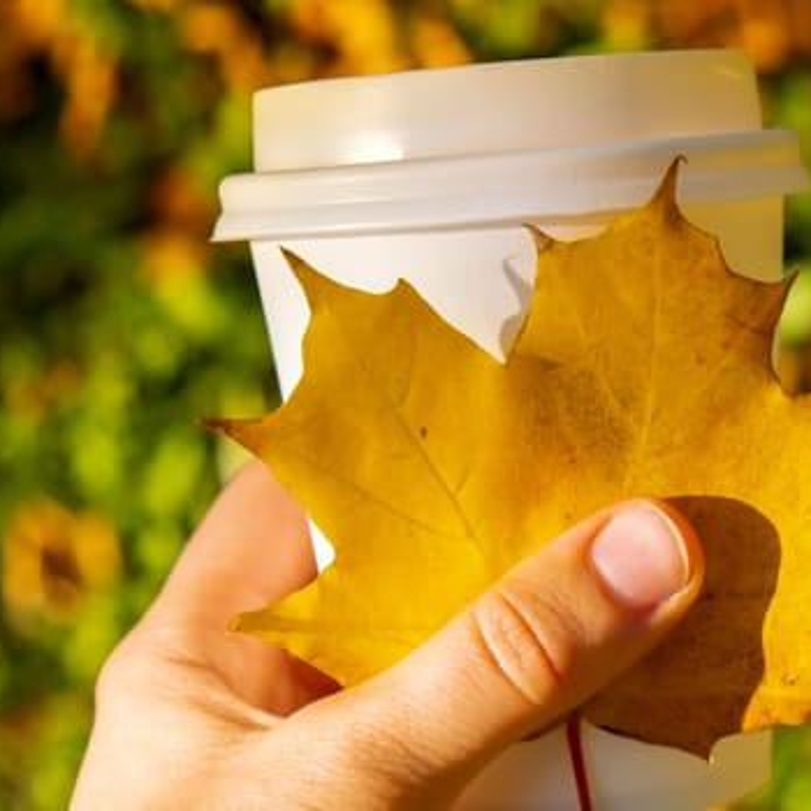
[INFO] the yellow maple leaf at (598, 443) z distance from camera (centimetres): 51
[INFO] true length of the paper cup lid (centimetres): 9
